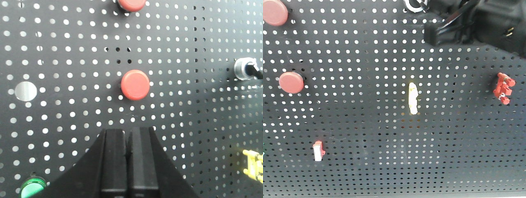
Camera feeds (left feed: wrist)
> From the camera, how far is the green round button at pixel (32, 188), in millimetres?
It's roughly 219 mm from the lens.
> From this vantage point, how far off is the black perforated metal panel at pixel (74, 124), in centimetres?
Its depth is about 24.8 cm.
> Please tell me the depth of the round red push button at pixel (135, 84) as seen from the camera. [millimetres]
251 mm, roughly.
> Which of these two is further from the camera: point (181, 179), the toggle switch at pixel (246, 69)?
The toggle switch at pixel (246, 69) is farther.
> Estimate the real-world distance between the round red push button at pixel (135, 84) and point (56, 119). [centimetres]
approx 10.4 cm
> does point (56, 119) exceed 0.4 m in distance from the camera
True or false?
false
